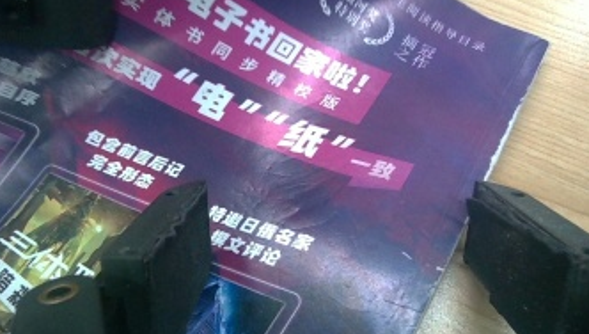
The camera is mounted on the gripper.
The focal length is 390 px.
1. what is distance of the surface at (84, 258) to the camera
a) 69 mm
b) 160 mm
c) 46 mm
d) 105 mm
d
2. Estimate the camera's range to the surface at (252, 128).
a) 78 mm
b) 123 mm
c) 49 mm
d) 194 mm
b
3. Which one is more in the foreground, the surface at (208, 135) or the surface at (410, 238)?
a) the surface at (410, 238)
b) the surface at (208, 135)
a
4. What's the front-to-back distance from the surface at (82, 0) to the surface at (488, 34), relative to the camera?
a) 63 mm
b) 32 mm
b
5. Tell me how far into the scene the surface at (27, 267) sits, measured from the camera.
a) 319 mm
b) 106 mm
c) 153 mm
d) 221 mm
b
